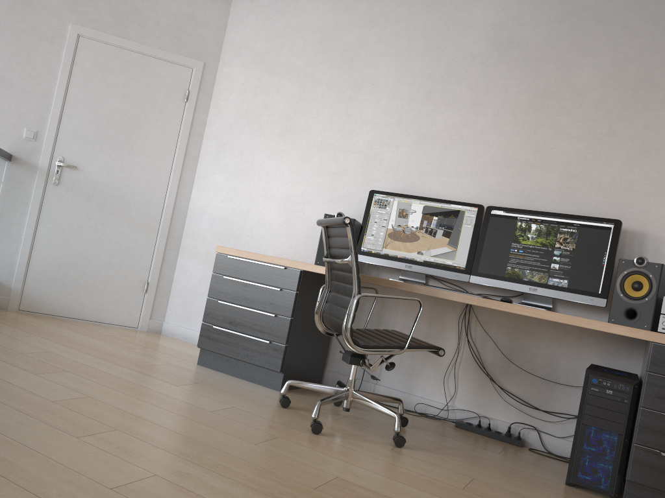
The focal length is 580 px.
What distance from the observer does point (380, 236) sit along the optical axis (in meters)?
3.53

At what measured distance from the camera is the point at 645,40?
315cm

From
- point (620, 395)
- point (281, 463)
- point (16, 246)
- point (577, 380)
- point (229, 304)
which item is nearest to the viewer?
point (281, 463)

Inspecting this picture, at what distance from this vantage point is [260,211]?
164 inches

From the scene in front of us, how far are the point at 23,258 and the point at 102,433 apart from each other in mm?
2570

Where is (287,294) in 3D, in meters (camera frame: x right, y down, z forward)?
(-0.26, 0.26, 3.29)

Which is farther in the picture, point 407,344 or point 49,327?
point 49,327

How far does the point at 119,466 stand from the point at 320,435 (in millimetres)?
1000

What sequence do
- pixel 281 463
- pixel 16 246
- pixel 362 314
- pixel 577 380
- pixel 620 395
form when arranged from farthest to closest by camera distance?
1. pixel 16 246
2. pixel 362 314
3. pixel 577 380
4. pixel 620 395
5. pixel 281 463

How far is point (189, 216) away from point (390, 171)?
1.67m

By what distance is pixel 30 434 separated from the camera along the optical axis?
1.92 meters

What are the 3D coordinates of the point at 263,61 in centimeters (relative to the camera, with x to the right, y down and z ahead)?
(-51, -141, 433)

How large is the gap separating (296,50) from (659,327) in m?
2.96

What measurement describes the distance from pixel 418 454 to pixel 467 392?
0.86 meters

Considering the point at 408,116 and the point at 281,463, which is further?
the point at 408,116

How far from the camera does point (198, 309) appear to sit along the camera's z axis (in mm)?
4314

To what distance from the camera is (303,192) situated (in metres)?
4.02

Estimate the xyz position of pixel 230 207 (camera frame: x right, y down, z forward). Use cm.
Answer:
(-76, -31, 430)

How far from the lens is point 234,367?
344 cm

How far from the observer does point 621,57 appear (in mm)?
3196

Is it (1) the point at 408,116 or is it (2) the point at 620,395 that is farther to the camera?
(1) the point at 408,116

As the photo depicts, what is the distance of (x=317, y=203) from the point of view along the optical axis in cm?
396

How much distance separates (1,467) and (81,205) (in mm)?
2927
